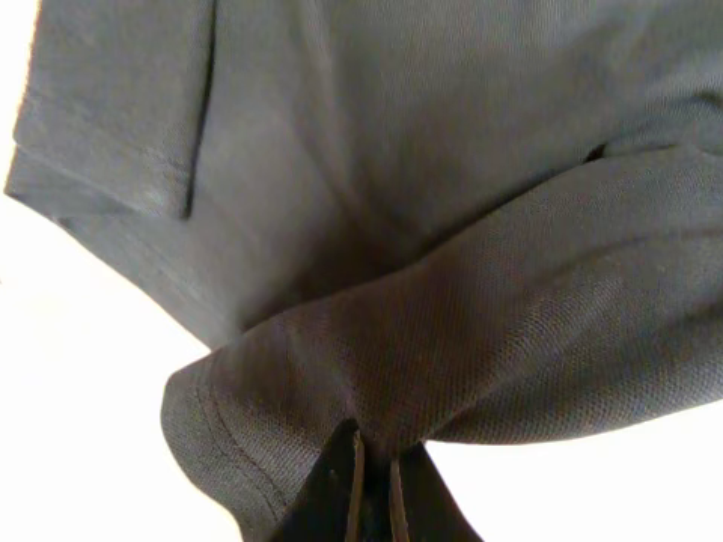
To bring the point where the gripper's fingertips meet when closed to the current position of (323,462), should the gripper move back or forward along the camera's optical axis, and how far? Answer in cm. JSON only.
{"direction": "back", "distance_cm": 2.1}

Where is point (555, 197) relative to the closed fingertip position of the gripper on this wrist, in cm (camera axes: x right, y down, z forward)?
(5.9, -5.7, 5.9)

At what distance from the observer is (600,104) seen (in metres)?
0.154

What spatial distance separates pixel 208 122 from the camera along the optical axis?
0.183m

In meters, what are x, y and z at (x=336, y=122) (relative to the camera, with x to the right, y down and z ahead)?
(-0.009, -0.052, 0.171)

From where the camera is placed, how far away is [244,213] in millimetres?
189

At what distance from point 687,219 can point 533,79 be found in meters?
0.065

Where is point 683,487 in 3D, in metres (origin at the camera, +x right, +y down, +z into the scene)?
(0.134, 0.091, 0.197)

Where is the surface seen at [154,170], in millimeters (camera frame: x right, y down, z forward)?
(-75, -36, 180)

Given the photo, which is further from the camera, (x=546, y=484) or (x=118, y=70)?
(x=546, y=484)

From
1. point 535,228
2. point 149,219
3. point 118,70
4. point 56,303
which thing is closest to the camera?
point 535,228

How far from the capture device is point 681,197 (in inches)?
5.77

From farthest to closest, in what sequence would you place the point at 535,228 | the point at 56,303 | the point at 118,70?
1. the point at 56,303
2. the point at 118,70
3. the point at 535,228

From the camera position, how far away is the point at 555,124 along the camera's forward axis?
15.8 centimetres

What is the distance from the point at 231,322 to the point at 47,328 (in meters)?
0.090

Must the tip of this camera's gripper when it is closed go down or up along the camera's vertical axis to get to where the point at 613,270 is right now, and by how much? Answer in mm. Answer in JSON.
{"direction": "up", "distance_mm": 34}

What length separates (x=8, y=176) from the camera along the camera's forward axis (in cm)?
19.4

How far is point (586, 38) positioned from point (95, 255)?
20.2 centimetres

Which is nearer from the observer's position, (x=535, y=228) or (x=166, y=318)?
(x=535, y=228)

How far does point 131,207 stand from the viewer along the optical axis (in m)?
0.196

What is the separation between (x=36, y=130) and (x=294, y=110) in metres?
0.094

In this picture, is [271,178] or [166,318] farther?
[166,318]

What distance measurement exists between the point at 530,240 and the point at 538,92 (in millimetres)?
50

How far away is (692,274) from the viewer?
0.467 ft

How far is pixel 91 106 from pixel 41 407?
0.147m

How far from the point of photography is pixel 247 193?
0.187m

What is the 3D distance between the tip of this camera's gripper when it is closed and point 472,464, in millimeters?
134
